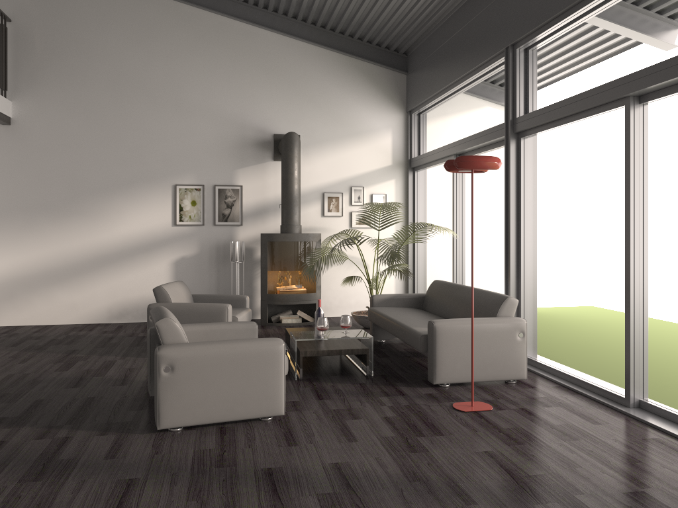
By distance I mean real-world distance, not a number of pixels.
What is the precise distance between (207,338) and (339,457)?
1665 millimetres

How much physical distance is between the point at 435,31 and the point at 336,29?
5.09ft

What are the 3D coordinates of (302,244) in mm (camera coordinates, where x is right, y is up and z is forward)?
(-484, -176, 7870)

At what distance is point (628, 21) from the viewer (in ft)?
19.7

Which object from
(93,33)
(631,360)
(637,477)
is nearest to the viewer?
(637,477)

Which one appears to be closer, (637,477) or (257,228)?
(637,477)

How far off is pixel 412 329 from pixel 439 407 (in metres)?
1.01

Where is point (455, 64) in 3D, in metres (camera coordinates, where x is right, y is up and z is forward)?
(1.39, 1.99, 7.00)

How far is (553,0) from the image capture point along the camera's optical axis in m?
4.92

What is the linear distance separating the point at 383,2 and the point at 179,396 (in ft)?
18.3

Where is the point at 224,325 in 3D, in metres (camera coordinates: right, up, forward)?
(-0.90, -0.74, 4.58)

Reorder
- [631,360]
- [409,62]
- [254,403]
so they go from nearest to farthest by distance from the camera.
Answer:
1. [254,403]
2. [631,360]
3. [409,62]

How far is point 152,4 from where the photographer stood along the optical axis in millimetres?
8189

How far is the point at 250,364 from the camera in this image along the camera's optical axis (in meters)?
3.83

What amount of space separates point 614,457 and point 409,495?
129 cm

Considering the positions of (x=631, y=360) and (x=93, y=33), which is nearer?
(x=631, y=360)

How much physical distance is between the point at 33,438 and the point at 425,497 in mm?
2415

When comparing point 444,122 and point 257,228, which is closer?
point 257,228

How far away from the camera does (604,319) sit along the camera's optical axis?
27.7 feet

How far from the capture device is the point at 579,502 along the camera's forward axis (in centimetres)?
274

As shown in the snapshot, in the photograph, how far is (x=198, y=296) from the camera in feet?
21.8

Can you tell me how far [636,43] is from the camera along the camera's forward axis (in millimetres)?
6749

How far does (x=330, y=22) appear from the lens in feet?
27.2
